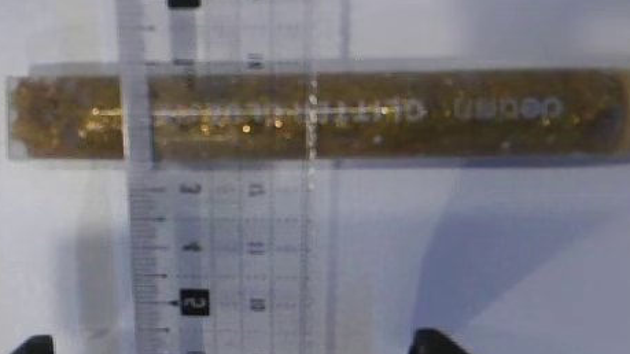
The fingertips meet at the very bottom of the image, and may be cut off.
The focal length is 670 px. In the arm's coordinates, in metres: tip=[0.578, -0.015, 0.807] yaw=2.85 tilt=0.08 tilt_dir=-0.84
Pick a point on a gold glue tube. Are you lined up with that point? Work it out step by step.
Gold glue tube: pixel (504, 113)
Where the gripper would land: (228, 350)
Error right in the picture ≈ 0.043 m
Error up in the picture ≈ 0.044 m
Picture right, in the arm's axes = (cos(yaw), sin(yaw)) = (cos(2.85), sin(2.85)) = (-0.958, 0.287)
Picture up, in the arm's axes = (-sin(yaw), cos(yaw)) = (-0.287, -0.958)
Move = error right × picture right + error up × picture up = 0.043 × (-0.958, 0.287) + 0.044 × (-0.287, -0.958) = (-0.054, -0.030) m
New position = tip + move = (0.578, -0.015) + (-0.054, -0.030) = (0.524, -0.045) m
Length of the move = √((-0.054)² + (-0.030)²) = 0.062 m
Lined up (within 0.02 m)? 0.062 ≥ 0.02, so no
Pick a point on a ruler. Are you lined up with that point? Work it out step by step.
Ruler: pixel (227, 239)
Where the gripper would land: (228, 350)
Error right in the picture ≈ 0.000 m
Error up in the picture ≈ 0.023 m
Picture right, in the arm's axes = (cos(yaw), sin(yaw)) = (cos(2.85), sin(2.85)) = (-0.958, 0.287)
Picture up, in the arm's axes = (-sin(yaw), cos(yaw)) = (-0.287, -0.958)
Move = error right × picture right + error up × picture up = 0.000 × (-0.958, 0.287) + 0.023 × (-0.287, -0.958) = (-0.007, -0.022) m
New position = tip + move = (0.578, -0.015) + (-0.007, -0.022) = (0.571, -0.037) m
Length of the move = √((-0.007)² + (-0.022)²) = 0.023 m
Lined up (within 0.02 m)? 0.023 ≥ 0.02, so no
